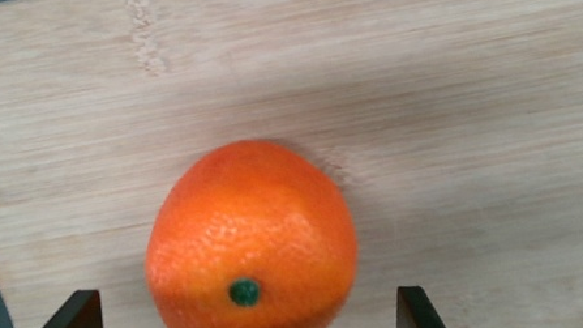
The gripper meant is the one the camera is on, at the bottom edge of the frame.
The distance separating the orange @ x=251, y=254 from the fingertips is 1.2 inches.
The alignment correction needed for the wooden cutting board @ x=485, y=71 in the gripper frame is 3.3 inches right and 3.2 inches up.
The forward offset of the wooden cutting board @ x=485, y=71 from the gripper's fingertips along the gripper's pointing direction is 1.1 inches.
